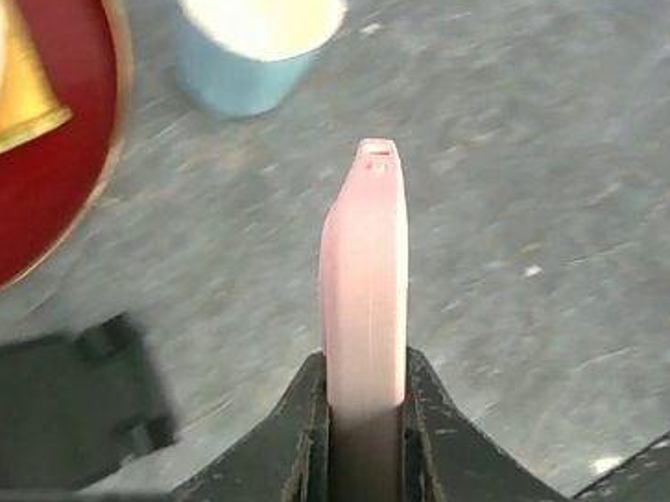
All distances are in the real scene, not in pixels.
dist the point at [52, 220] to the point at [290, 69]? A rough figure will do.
16 cm

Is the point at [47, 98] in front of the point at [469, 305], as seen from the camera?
Yes

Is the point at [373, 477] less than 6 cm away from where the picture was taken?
No

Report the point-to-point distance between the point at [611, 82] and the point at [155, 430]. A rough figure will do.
43 cm

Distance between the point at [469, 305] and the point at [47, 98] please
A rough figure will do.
29 cm

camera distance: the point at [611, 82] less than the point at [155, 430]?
No

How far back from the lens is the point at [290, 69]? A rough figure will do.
38 cm

